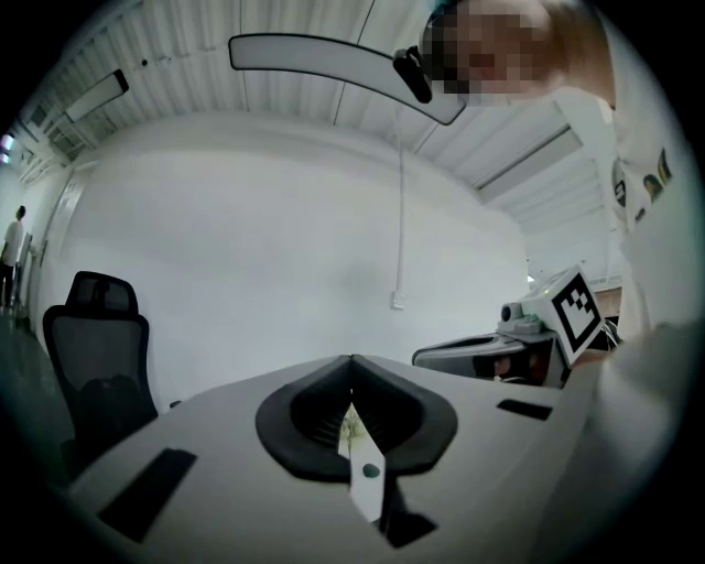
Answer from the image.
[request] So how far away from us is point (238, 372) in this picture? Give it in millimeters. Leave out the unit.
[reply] 612
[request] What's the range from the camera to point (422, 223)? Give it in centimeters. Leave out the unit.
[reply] 99.0
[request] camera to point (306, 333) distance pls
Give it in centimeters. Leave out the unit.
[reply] 72.4
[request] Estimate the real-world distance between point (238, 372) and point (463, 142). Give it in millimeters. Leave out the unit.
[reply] 1964
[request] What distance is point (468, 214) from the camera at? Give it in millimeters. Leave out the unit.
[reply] 1160
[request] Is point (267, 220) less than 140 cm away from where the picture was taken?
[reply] yes
